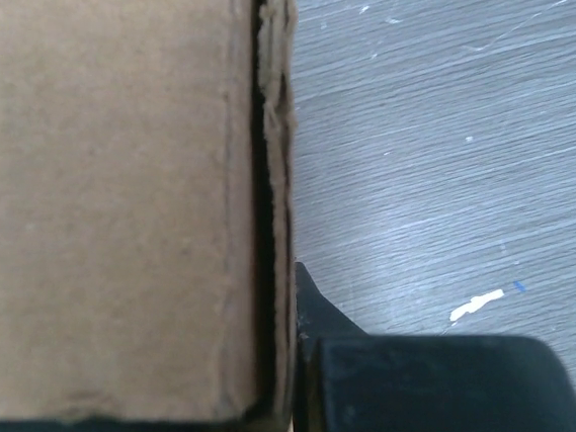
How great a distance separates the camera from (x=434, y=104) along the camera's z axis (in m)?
0.22

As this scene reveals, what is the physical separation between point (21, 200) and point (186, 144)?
0.084 feet

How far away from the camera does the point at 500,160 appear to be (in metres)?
0.22

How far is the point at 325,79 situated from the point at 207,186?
18.3 cm

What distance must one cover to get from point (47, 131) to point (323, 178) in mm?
170

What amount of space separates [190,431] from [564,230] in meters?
0.24

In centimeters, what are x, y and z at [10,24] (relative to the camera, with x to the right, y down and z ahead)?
(-4.4, -3.0, 6.2)

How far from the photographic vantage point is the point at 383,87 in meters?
0.23

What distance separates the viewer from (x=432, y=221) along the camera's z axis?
0.22 meters

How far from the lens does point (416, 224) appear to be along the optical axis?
0.22m

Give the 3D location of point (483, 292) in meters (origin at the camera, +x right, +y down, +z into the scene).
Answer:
(0.106, 0.042, 0.214)

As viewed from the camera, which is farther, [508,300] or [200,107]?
[508,300]

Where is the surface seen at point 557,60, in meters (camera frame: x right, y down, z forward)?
(0.154, -0.089, 0.227)

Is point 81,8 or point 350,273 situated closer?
point 81,8

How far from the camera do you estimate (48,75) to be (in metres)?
0.06

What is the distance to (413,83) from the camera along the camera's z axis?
22.6 cm

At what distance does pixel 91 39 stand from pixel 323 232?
16.6 cm

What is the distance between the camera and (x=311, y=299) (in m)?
0.10

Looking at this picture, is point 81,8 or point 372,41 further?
point 372,41

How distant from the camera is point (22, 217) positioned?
2.27 inches

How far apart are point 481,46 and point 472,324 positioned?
0.16m
